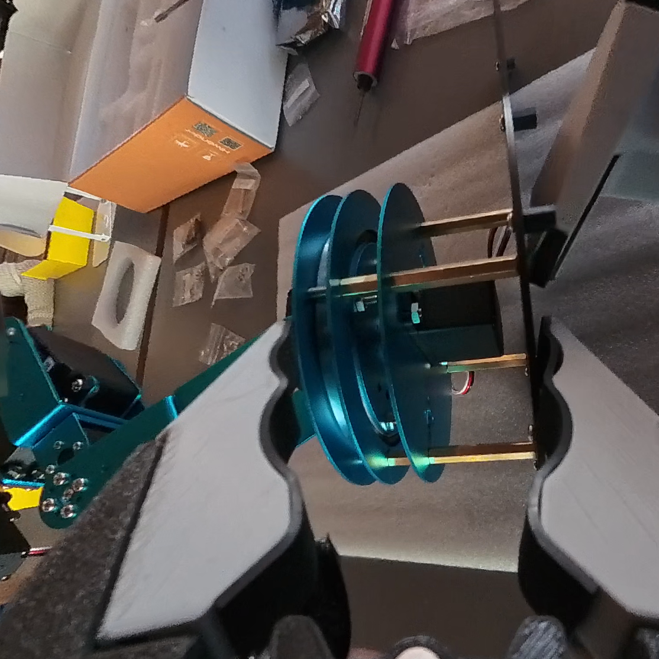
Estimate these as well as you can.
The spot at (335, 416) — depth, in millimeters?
Looks like 153 millimeters.
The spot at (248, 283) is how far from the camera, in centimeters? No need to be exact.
48 centimeters or so.
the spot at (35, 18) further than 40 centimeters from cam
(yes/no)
yes
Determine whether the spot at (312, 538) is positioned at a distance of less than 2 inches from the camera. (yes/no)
no
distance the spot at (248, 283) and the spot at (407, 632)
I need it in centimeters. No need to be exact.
Close to 33 centimeters.
